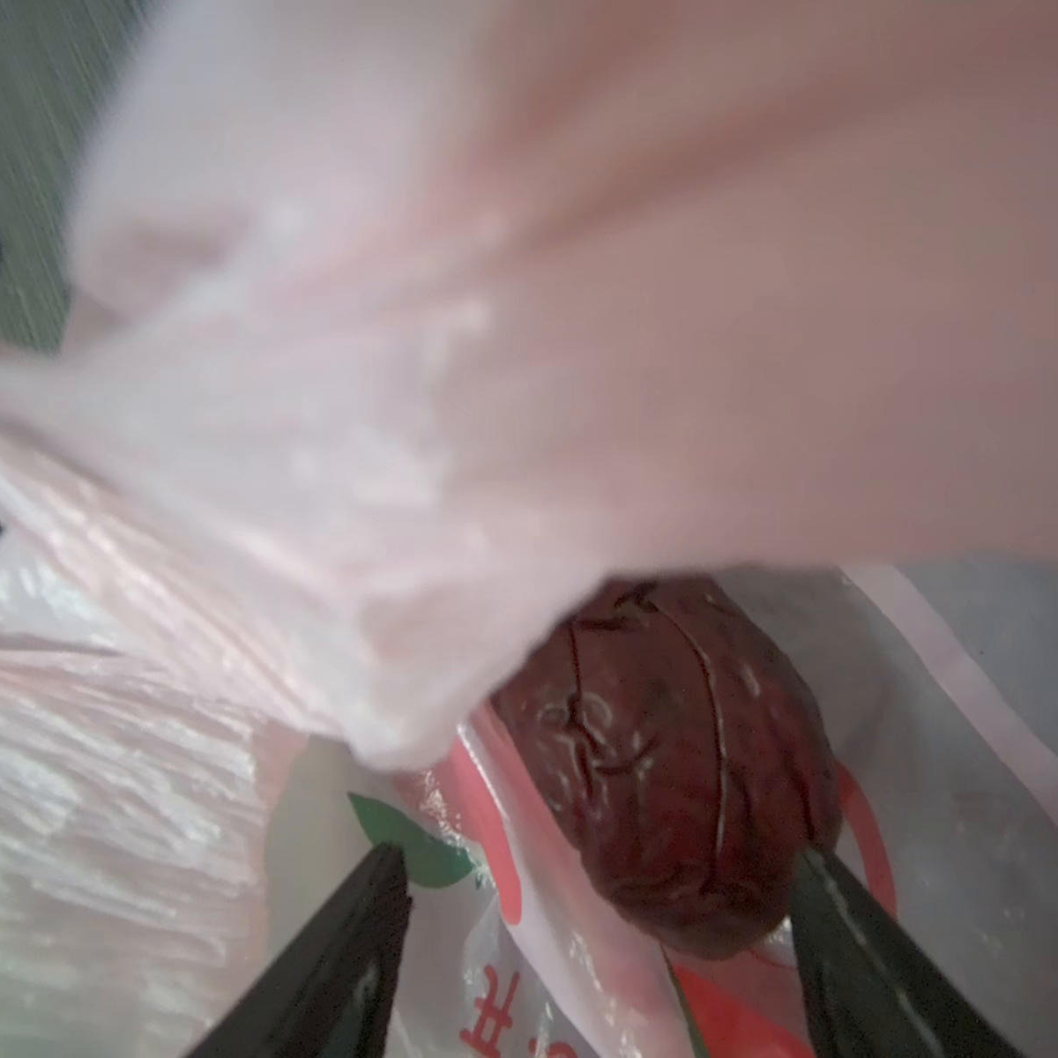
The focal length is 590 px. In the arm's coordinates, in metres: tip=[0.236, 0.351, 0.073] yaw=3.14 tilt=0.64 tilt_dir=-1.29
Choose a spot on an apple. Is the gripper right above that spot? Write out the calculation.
Apple: pixel (674, 770)
Going straight down, the gripper lands at: (624, 859)
Gap right in the image: about 0.009 m
Gap up in the image: about 0.014 m
Image right, in the arm's axes = (cos(yaw), sin(yaw)) = (cos(3.14), sin(3.14)) = (-1.000, 0.002)
Image up, in the arm's axes = (-sin(yaw), cos(yaw)) = (-0.002, -1.000)
Move = gap right * image right + gap up * image up = 0.009 * (-1.000, 0.002) + 0.014 * (-0.002, -1.000) = (-0.009, -0.014) m
Target = tip + move = (0.236, 0.351) + (-0.009, -0.014) = (0.227, 0.337) m
Length of the move = sqrt((-0.009)^2 + (-0.014)^2) = 0.017 m
Lined up (within 0.02 m)? 0.017 < 0.02, so yes
